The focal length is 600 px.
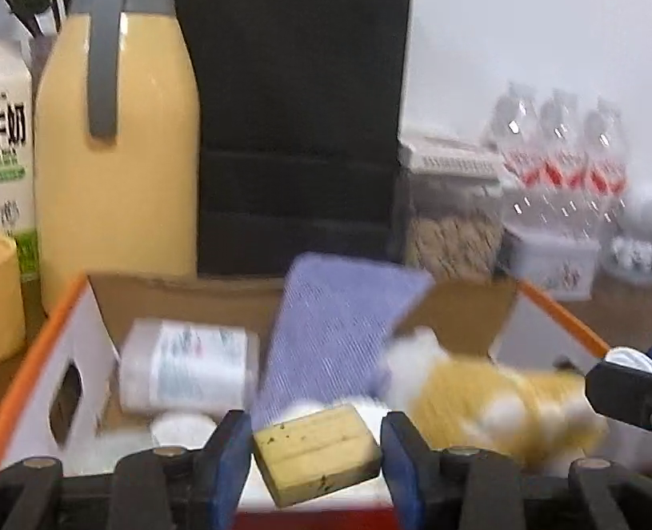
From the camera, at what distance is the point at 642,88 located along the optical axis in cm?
69.6

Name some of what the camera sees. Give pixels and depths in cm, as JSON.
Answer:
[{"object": "red box", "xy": [22, 424], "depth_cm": 23.2}, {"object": "yellow block", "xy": [317, 452], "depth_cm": 13.5}]

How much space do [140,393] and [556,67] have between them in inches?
24.26

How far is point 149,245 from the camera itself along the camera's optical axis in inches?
17.81

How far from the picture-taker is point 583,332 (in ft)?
1.187

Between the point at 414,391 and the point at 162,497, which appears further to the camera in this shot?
the point at 414,391

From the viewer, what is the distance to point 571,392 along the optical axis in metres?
0.261

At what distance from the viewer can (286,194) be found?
58.5 centimetres

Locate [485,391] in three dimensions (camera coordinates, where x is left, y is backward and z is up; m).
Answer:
(-0.068, -0.244, -0.054)

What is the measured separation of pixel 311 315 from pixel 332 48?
29.8 centimetres

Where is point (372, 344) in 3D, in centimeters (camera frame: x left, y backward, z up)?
(-2.5, -31.6, -4.2)

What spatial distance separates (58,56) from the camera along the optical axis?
408mm

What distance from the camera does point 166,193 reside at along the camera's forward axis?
0.449 metres

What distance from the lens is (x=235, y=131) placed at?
571 millimetres

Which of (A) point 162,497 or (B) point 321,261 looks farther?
(B) point 321,261

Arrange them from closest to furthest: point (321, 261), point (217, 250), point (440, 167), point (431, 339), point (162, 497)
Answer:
point (162, 497)
point (431, 339)
point (321, 261)
point (440, 167)
point (217, 250)

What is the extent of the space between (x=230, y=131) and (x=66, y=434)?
1.198 feet

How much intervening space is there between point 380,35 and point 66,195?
0.320m
